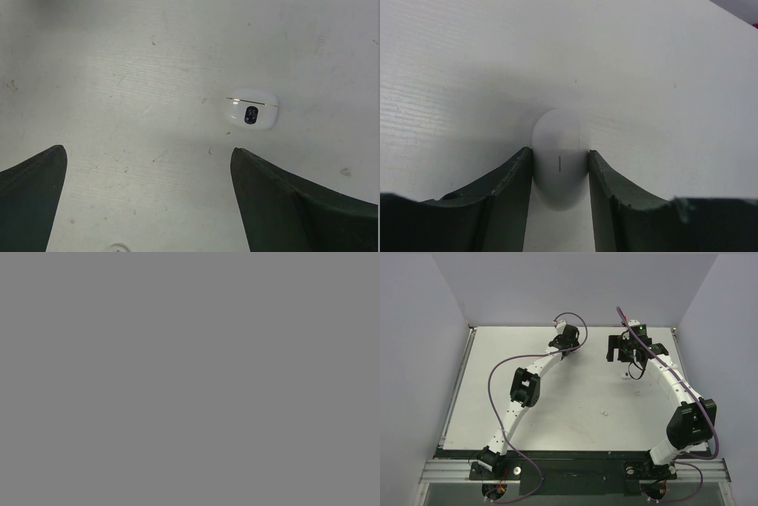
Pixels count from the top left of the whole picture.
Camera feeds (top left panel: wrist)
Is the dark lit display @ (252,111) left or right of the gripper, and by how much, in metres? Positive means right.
0.105
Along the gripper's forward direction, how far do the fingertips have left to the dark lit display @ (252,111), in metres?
0.113
